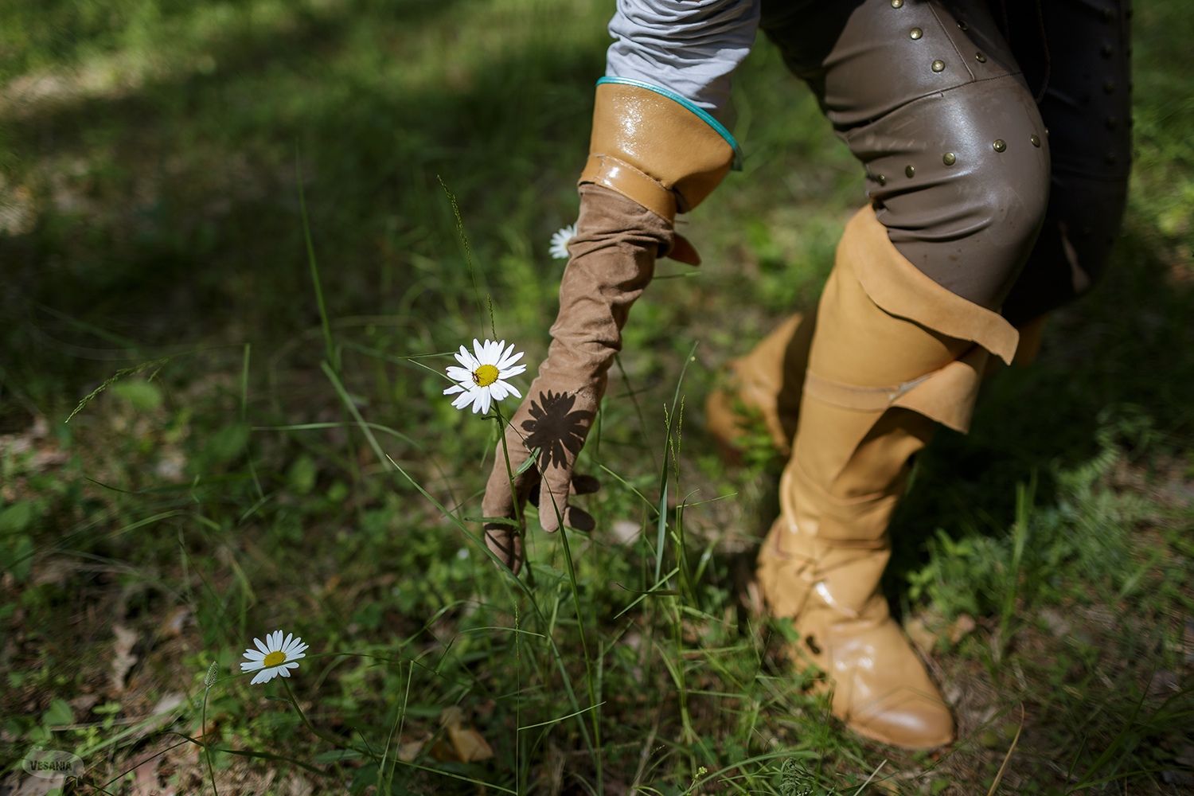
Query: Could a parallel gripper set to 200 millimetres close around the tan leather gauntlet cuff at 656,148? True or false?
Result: True
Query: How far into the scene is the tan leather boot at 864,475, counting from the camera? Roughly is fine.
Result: Maybe 883 millimetres.
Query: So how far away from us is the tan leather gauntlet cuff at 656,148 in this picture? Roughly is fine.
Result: About 745 millimetres.
